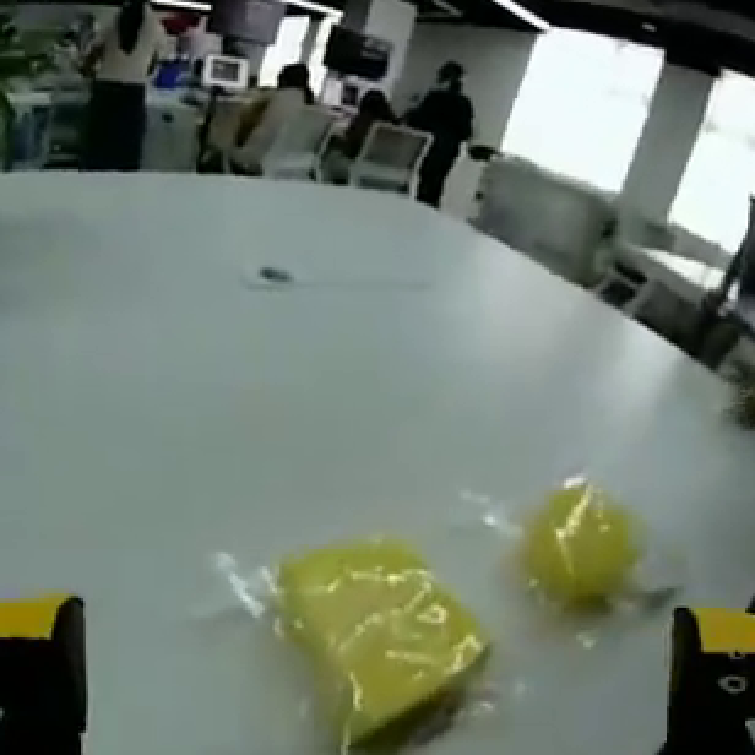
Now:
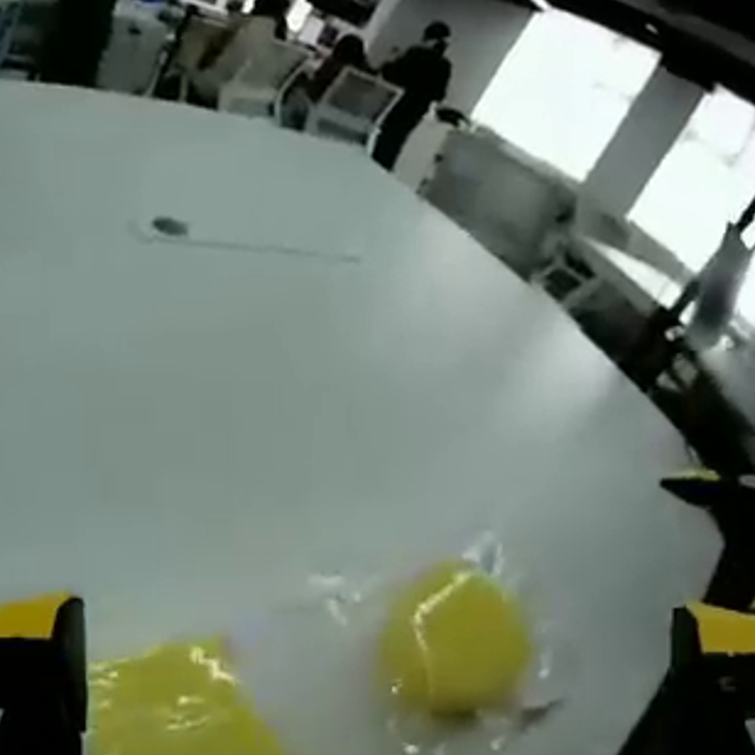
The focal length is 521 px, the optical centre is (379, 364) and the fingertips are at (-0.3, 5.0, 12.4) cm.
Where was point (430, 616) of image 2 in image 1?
[568, 522]
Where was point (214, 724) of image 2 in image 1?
[412, 585]
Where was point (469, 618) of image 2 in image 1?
[600, 522]
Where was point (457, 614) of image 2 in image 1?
[589, 519]
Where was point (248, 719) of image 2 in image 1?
[440, 581]
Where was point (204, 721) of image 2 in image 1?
[404, 583]
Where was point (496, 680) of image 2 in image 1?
[625, 571]
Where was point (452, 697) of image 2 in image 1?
[590, 586]
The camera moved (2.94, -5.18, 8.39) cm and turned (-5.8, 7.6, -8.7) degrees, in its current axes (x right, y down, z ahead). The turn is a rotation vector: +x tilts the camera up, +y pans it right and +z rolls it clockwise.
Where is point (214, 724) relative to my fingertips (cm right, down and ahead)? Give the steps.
In image 1: (412, 585)
Lens distortion: too large to triangulate
Depth by eye: about 14.6 cm
Right of the camera: about -5.9 cm
Down from the camera: about 12.8 cm
From the fingertips = (right, down, depth) - fingertips = (-5.9, 12.8, 14.6) - (-0.3, 5.0, 12.4) = (-5.6, 7.8, 2.2) cm
Between the fingers? no
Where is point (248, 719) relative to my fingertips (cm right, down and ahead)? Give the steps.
In image 1: (440, 581)
Lens distortion: too large to triangulate
Depth by eye: about 15.4 cm
Right of the camera: about -4.8 cm
Down from the camera: about 13.0 cm
From the fingertips = (right, down, depth) - fingertips = (-4.8, 13.0, 15.4) - (-0.3, 5.0, 12.4) = (-4.5, 8.0, 3.0) cm
Between the fingers? no
